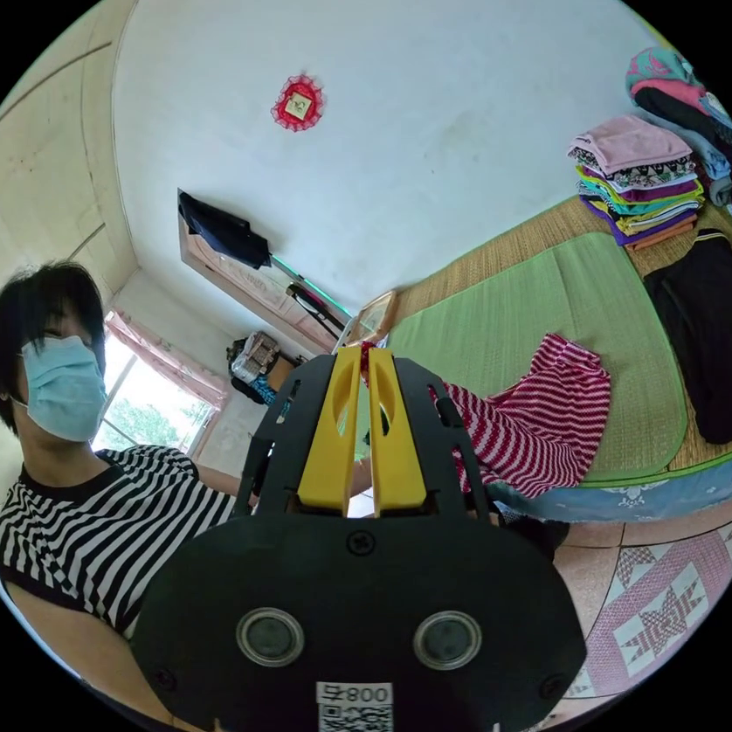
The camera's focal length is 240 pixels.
Which is nearer in depth, point (x=203, y=252) or point (x=310, y=199)?
Answer:
point (x=310, y=199)
Is point (x=404, y=149) further away from the camera than point (x=377, y=339)? Return a boolean.
Answer:
false
Depth comparison between point (x=419, y=206) and point (x=159, y=234): which is farther?
Answer:
point (x=159, y=234)
what is distance of point (x=254, y=213) to the camera
Answer:
1.40 m
